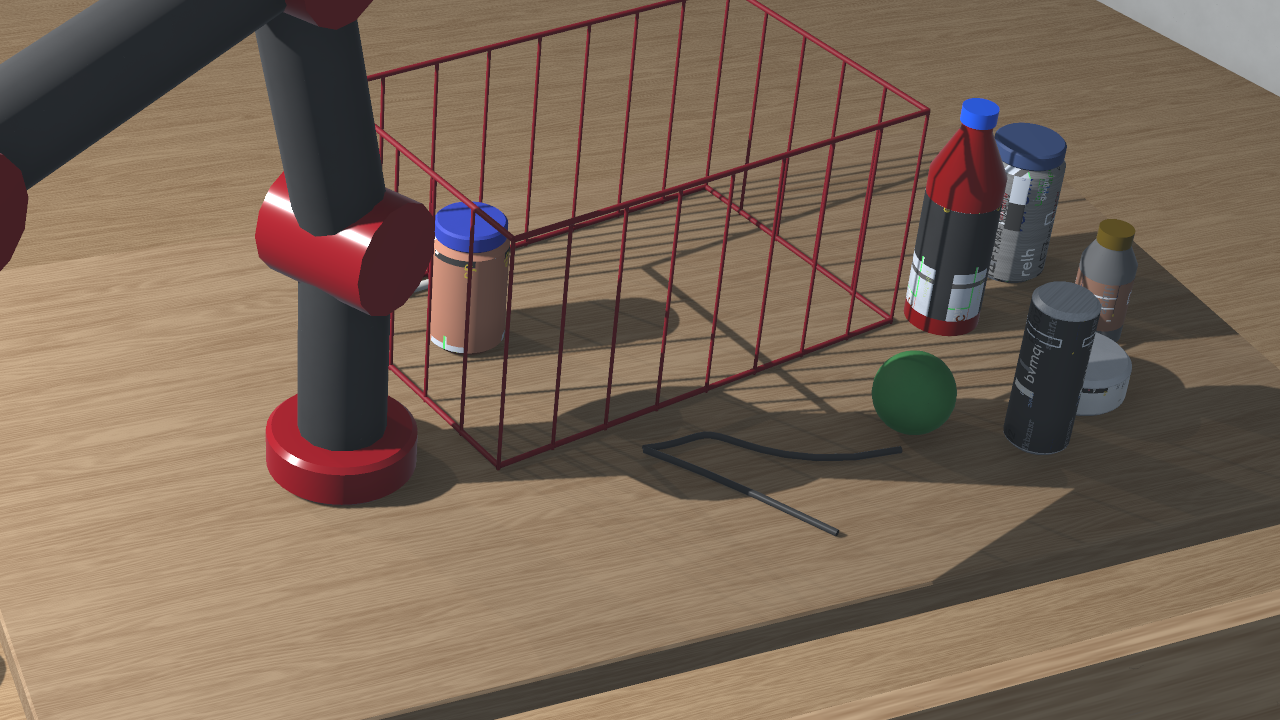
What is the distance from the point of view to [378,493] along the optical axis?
1.69 meters

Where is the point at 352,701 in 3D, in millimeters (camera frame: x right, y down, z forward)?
(-189, 225, 1520)

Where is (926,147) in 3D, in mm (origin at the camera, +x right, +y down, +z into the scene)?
(276, -205, 2222)

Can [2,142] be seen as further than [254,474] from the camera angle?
No

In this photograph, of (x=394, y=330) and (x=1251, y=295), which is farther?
(x=1251, y=295)

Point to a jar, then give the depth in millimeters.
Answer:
[1027, 200], 1975 millimeters

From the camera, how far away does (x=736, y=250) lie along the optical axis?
6.674ft

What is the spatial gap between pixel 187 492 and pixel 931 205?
25.50 inches

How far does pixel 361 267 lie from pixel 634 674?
13.26 inches

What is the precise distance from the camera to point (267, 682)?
1.53m

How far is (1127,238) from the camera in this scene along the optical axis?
75.17 inches

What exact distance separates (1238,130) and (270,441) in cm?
294.0

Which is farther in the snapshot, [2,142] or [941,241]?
[941,241]

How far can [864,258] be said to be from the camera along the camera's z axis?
6.700 feet

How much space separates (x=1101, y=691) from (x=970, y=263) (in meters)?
0.59

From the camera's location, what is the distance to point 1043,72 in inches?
172.21

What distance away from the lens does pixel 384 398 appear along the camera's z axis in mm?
1688

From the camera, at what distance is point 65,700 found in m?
1.50
